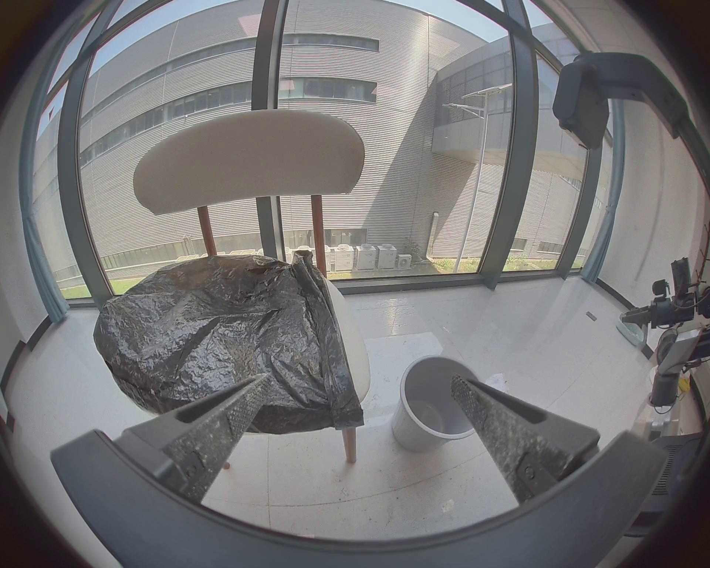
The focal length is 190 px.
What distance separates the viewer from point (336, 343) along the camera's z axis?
236mm

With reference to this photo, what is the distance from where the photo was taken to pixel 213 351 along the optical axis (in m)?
0.185

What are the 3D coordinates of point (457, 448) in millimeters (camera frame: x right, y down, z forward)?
(323, 513, 442)

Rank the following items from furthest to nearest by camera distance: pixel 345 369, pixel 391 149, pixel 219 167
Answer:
pixel 391 149, pixel 219 167, pixel 345 369

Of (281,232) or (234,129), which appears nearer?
(234,129)

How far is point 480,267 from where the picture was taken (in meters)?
1.364

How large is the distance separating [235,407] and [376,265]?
3.768 ft

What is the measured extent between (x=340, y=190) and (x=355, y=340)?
291 mm

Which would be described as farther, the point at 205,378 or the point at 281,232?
the point at 281,232

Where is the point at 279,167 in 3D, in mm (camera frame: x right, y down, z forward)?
(-139, -217, 311)

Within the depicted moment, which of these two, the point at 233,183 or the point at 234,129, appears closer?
the point at 234,129

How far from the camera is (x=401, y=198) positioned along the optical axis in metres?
1.001

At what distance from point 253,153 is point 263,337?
311mm

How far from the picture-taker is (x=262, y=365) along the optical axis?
20.1 centimetres

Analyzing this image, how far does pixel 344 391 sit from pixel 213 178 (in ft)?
1.390

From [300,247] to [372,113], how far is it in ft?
2.606

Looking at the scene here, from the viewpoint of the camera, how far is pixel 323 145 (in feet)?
0.947

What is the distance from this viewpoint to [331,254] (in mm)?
1088

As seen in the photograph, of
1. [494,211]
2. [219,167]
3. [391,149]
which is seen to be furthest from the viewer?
[494,211]

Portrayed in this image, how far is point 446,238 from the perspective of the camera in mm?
1186

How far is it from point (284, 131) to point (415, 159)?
0.882 metres

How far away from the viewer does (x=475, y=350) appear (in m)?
0.795

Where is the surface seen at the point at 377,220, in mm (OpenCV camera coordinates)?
(130, -357, 1043)
